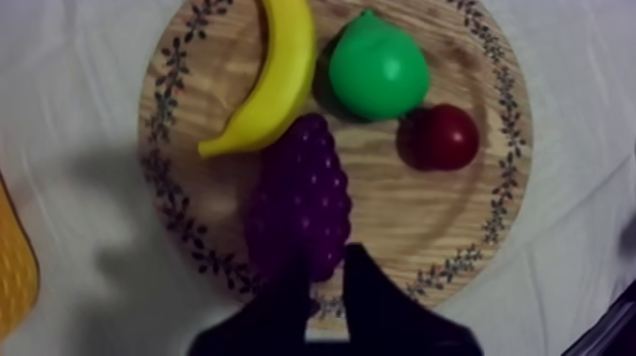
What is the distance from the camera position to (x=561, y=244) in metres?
0.312

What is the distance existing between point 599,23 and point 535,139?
209mm

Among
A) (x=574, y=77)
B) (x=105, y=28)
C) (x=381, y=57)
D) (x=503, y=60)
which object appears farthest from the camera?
(x=574, y=77)

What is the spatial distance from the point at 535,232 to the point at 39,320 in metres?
0.472

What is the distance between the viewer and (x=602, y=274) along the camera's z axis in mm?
326

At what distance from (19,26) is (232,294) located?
12.33 inches

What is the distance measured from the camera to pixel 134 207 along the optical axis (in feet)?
0.844

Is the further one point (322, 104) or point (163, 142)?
point (322, 104)

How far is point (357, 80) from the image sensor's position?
22.5 centimetres

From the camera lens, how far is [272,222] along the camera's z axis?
8.62 inches

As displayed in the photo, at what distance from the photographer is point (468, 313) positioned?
0.972 ft

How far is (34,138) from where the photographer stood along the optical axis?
241 mm

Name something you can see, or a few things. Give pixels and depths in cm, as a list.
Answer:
- small red fruit [445, 137]: 24.2 cm
- banana [270, 80]: 23.5 cm
- pear [379, 68]: 21.9 cm

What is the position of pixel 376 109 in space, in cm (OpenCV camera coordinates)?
(3.8, -4.6, 23.3)

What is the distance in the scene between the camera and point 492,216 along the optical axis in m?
0.288

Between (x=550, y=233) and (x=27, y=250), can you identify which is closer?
(x=27, y=250)

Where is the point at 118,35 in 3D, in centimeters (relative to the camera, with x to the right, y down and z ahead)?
(-16.3, -11.9, 25.0)

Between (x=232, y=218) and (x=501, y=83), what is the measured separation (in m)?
0.252
